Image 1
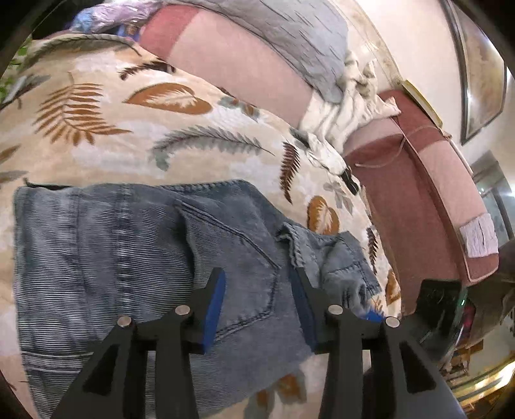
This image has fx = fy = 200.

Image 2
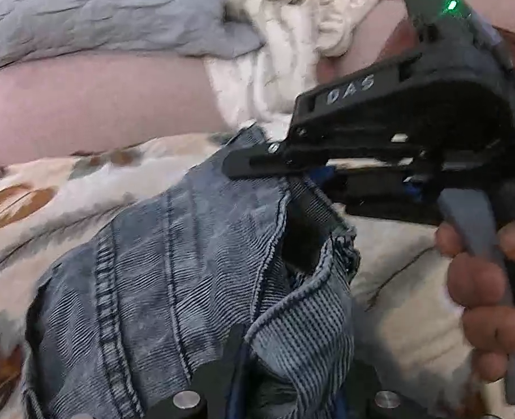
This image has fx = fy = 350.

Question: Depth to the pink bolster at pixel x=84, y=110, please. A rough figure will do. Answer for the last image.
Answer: About 52 cm from the camera.

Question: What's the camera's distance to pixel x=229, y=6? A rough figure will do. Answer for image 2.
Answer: Close to 58 cm.

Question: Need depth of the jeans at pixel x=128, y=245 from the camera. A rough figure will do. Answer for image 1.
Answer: The depth is 11 cm.

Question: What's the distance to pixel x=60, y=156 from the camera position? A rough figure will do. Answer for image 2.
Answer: 52 cm.

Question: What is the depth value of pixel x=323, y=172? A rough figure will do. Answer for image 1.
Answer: About 58 cm from the camera.

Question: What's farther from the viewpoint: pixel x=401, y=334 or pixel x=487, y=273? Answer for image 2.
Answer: Pixel x=401, y=334, it's more distant.

